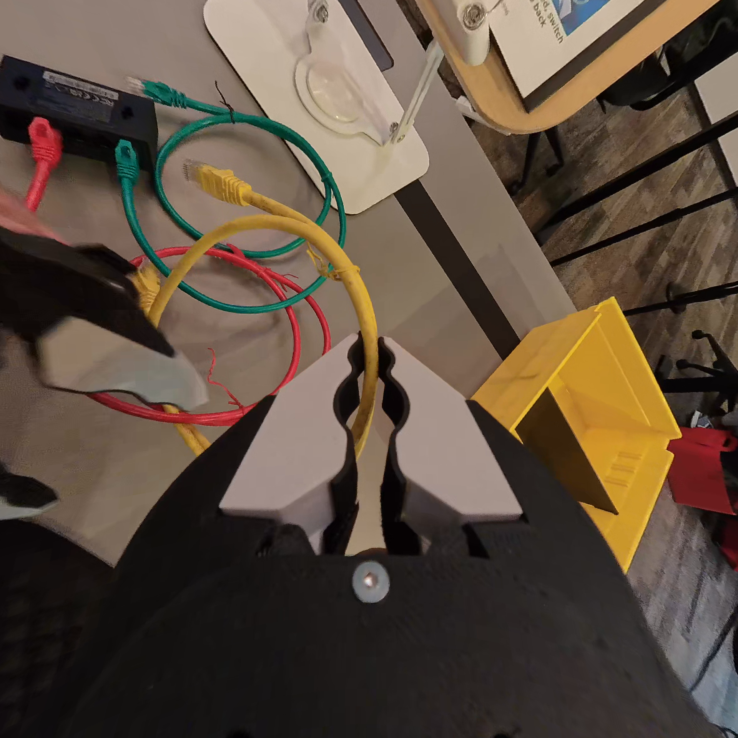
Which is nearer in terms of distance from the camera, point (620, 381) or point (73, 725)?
point (73, 725)

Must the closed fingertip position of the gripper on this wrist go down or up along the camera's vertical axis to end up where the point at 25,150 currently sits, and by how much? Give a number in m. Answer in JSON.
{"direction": "up", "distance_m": 0.143}

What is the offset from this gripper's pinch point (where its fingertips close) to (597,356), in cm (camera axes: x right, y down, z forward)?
(29.5, -0.1, 24.8)

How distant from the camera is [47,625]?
190 millimetres

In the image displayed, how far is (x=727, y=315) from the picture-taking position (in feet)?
8.95

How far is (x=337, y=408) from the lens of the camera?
93 millimetres

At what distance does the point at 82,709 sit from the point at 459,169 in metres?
0.51

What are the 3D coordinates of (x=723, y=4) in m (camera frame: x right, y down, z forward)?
(1.216, -1.253, 1.063)

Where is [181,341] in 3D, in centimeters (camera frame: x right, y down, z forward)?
(-15.4, -2.3, 25.4)

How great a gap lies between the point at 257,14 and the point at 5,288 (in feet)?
1.31

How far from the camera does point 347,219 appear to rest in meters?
0.33

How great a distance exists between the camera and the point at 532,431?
14.86 inches

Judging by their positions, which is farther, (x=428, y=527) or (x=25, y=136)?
(x=25, y=136)

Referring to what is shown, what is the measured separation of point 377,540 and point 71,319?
30.1 cm

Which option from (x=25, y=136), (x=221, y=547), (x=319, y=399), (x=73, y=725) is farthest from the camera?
(x=25, y=136)

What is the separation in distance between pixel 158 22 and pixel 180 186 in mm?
147

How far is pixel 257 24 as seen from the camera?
12.02 inches

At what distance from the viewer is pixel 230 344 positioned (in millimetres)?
270

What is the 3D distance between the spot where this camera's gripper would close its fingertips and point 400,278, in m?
0.22

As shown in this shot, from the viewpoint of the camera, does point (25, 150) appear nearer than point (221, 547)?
No

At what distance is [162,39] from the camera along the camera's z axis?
0.27 meters

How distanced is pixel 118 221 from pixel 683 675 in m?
3.26

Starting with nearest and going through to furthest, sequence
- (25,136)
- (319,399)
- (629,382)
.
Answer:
(319,399) → (25,136) → (629,382)

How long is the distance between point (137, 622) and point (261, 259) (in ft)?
0.94

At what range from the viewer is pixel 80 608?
19.7cm

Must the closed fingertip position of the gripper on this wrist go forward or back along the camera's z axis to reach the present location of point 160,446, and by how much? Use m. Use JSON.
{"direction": "forward", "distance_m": 0.088}

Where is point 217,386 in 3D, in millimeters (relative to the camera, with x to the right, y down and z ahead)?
(-128, 15, 262)
